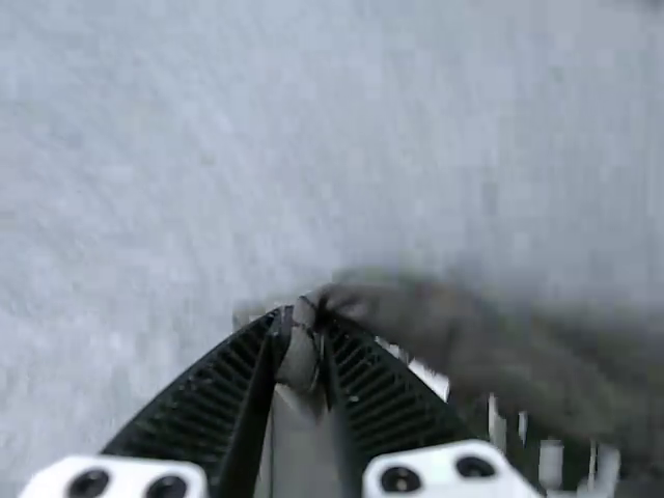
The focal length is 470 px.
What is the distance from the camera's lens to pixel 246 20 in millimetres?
266

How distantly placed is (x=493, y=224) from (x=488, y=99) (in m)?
0.067

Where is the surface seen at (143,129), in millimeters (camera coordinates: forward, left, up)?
(263, 97, 63)

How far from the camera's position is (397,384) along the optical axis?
0.095 metres

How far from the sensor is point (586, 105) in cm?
23.9

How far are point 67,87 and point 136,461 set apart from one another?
261 mm

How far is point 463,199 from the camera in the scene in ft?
0.775

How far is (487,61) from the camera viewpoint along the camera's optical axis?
0.248m

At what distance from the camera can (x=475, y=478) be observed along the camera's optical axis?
0.239ft

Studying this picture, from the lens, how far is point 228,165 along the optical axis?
25.4 cm

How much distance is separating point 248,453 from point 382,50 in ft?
0.731

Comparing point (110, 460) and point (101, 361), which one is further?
point (101, 361)

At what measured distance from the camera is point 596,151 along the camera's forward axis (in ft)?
0.768

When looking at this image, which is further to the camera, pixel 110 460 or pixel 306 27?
pixel 306 27

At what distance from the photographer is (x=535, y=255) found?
227 mm

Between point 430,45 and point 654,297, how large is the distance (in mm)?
165

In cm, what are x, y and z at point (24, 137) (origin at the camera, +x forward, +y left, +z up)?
(27.0, 16.8, 6.1)

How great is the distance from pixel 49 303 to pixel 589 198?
0.923 ft

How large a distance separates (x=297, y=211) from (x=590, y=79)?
0.164 m

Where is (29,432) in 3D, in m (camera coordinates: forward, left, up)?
(0.241, 0.148, -0.096)
